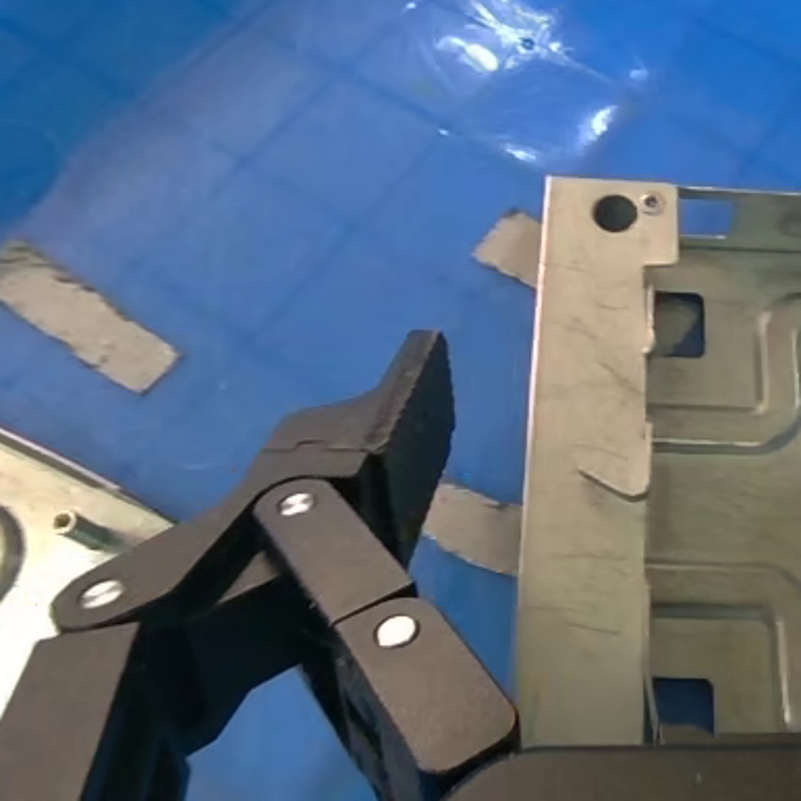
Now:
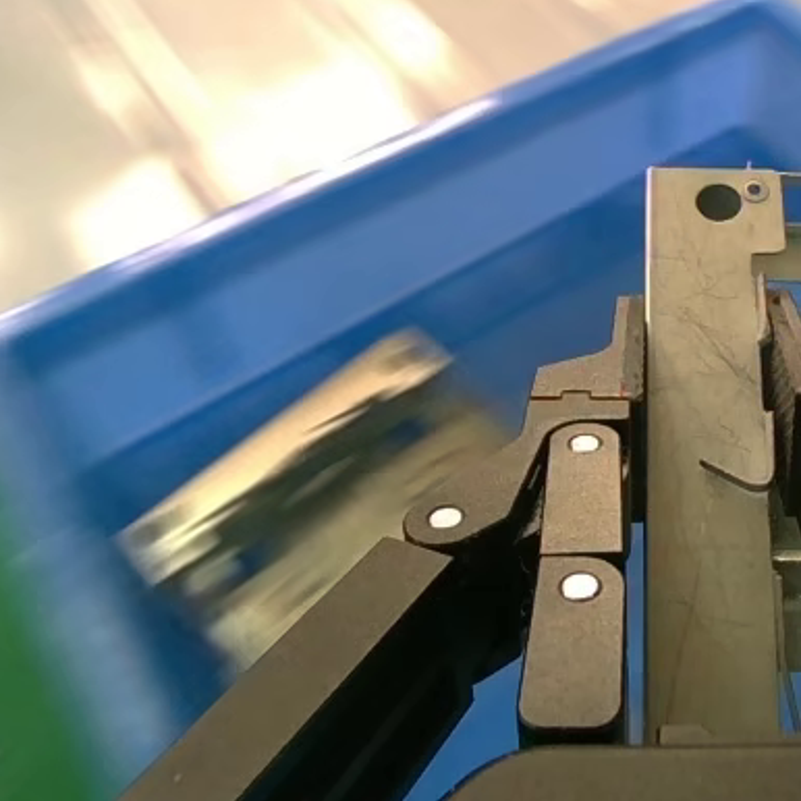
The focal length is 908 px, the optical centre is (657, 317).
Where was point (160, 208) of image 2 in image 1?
out of view
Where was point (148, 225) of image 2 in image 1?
out of view
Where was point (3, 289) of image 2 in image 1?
out of view
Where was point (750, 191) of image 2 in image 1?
moved
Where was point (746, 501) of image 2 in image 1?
moved
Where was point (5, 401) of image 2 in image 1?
out of view
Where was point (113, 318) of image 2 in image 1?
out of view
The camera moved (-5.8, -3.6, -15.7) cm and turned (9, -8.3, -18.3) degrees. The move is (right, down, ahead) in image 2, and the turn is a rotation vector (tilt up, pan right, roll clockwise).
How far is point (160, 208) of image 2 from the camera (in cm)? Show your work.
Match in image 1: out of view, so can't triangulate
Estimated depth ≈ 40.1 cm
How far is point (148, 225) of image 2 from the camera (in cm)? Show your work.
Match in image 1: out of view, so can't triangulate
Estimated depth ≈ 39.3 cm
